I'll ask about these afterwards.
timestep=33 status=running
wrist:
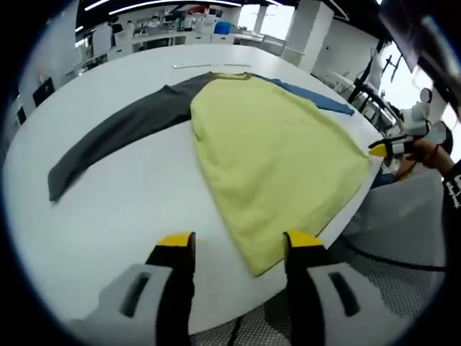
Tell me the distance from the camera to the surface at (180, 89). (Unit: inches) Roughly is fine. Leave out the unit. 11
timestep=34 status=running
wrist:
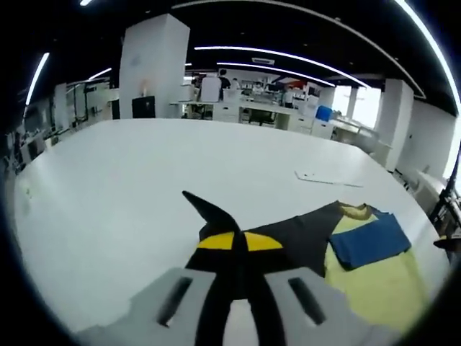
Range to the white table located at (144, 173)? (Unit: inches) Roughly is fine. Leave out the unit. 15
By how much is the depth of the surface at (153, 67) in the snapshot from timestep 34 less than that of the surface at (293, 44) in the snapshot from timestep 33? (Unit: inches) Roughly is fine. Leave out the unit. 51
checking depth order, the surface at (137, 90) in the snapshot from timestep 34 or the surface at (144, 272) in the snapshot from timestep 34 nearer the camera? surface at (144, 272) in the snapshot from timestep 34
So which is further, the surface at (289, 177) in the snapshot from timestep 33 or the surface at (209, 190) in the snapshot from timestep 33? surface at (289, 177) in the snapshot from timestep 33
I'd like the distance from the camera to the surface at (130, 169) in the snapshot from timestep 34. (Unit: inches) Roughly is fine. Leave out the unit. 15
